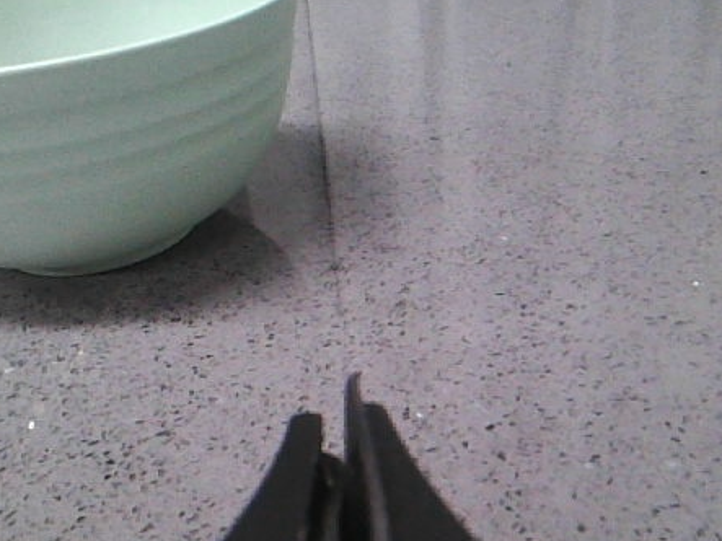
* **true distance the bowl at (54,108) to the point at (15,321):** 10 centimetres
* **distance camera to the bowl at (54,108):** 23 centimetres
* **depth offset the point at (651,134) relative to the point at (248,276):** 9 centimetres
* **Euclidean the point at (377,338)–the point at (359,455):** 17 centimetres
* **depth of the point at (359,455):** 10 centimetres
* **the point at (88,408) range from camera:** 24 centimetres
